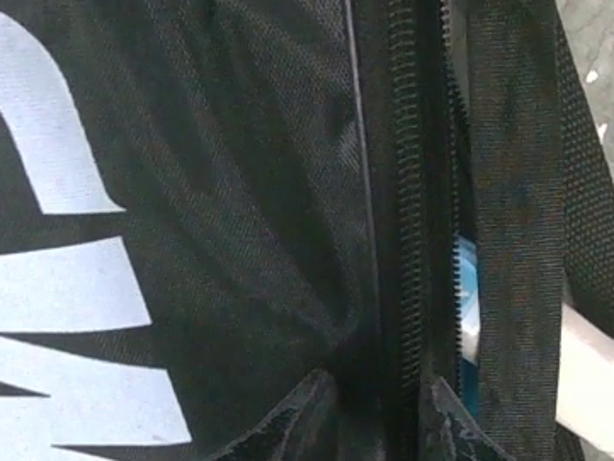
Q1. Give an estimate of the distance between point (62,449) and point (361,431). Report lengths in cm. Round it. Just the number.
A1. 7

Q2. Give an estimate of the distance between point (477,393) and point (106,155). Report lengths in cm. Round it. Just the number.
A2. 10

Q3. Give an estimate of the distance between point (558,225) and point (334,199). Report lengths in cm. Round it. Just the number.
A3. 5

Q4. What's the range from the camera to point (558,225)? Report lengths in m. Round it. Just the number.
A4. 0.17

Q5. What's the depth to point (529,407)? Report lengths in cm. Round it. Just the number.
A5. 17

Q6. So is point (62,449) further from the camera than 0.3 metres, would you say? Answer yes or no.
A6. no

